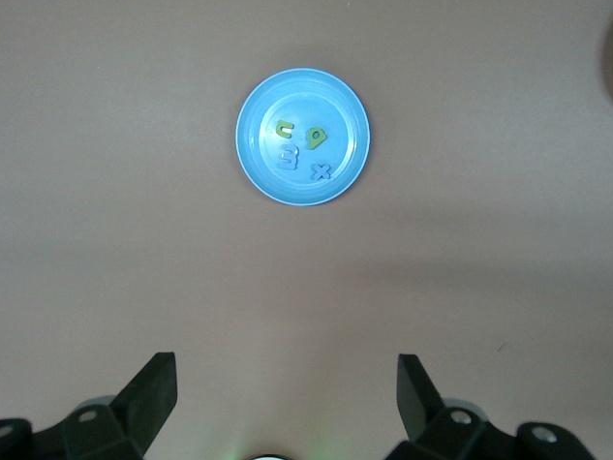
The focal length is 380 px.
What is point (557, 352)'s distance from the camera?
2.062ft

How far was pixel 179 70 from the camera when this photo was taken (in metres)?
0.572

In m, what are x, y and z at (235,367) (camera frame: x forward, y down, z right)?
(0.657, 0.242, -0.124)

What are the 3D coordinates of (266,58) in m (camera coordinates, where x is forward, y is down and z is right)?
(0.564, -0.257, -0.060)

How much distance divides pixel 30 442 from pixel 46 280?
2.157ft

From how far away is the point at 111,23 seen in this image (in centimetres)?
56.4

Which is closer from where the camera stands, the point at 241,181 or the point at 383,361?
the point at 241,181

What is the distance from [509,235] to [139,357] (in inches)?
26.05

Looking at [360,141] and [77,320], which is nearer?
[360,141]

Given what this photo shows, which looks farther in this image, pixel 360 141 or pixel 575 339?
pixel 575 339

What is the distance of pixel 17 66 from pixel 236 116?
34.5cm

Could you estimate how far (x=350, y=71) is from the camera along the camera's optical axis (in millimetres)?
562

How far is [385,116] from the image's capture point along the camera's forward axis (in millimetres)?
571

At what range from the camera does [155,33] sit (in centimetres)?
56.4

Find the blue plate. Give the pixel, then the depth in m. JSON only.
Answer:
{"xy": [299, 92], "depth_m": 0.565}

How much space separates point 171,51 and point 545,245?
0.659 metres

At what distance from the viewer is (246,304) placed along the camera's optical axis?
63.5cm

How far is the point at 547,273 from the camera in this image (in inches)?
23.82
